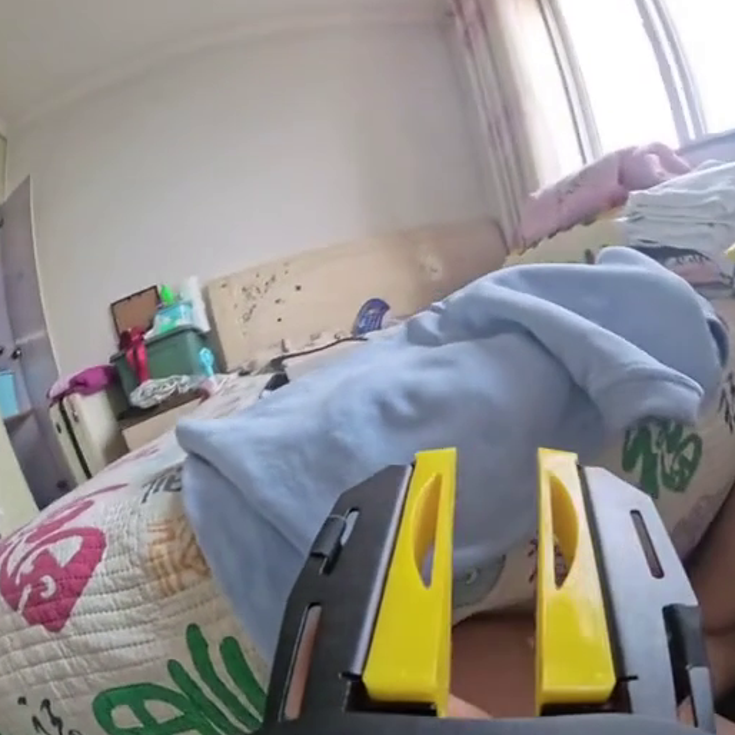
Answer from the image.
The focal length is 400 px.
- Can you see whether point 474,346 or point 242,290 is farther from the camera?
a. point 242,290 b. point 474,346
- a
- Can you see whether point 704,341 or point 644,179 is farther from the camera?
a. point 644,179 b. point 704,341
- a
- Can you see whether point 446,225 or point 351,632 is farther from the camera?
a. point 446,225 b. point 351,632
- a
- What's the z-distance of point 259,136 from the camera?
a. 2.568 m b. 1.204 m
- a
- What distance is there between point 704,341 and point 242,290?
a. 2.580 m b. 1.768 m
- a
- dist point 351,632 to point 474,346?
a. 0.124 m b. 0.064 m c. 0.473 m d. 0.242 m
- d
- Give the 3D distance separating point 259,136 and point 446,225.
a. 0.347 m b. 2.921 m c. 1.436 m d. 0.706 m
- c
